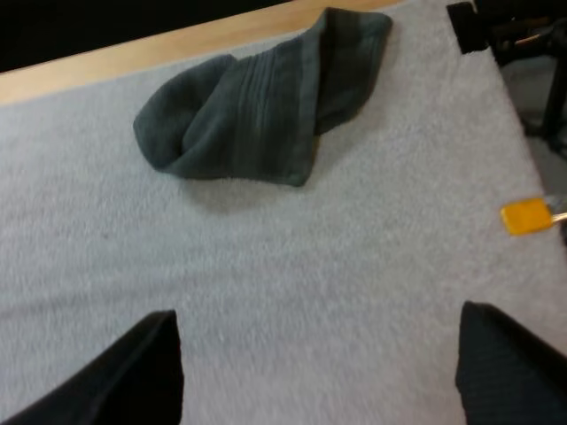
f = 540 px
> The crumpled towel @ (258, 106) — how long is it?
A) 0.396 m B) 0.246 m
B
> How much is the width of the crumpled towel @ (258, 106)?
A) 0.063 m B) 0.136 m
B
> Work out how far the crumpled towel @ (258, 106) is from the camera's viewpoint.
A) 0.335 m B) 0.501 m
B
